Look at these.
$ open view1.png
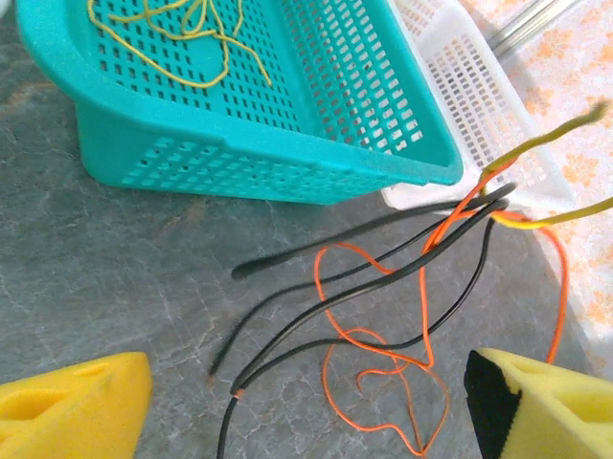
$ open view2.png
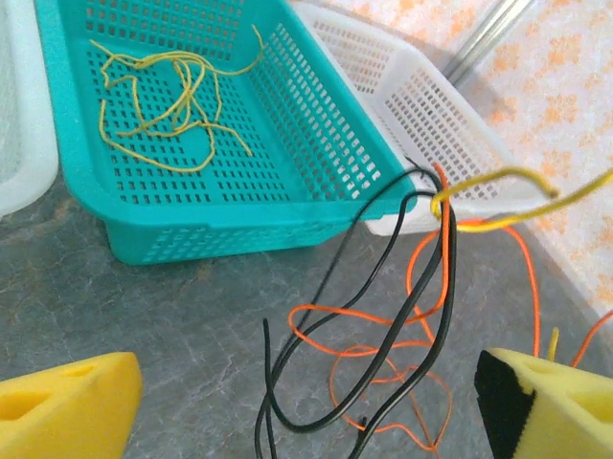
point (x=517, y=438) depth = 0.08 meters
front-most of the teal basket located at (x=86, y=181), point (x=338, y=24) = the teal basket located at (x=86, y=181)
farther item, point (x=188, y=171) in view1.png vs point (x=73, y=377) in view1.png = point (x=188, y=171) in view1.png
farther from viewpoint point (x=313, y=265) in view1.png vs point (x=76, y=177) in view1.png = point (x=313, y=265) in view1.png
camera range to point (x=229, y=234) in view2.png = 0.26 meters
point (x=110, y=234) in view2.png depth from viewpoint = 0.25 meters
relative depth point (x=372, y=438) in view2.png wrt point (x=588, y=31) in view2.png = -0.31 meters
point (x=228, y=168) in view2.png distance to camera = 0.38 meters
